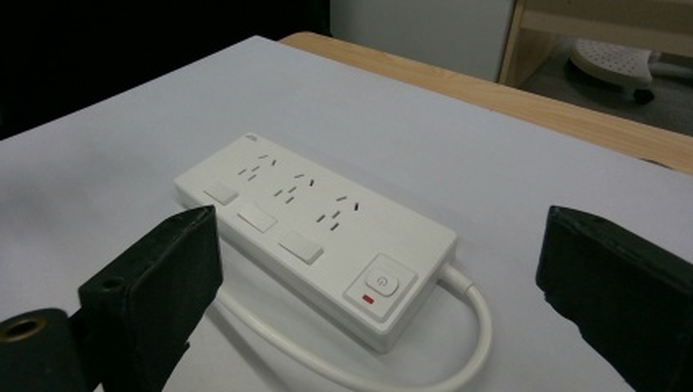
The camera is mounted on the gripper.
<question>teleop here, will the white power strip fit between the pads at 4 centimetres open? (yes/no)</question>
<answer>No.</answer>
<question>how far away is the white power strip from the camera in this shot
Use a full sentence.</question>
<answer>The white power strip appears at a camera distance of 22.4 centimetres.</answer>
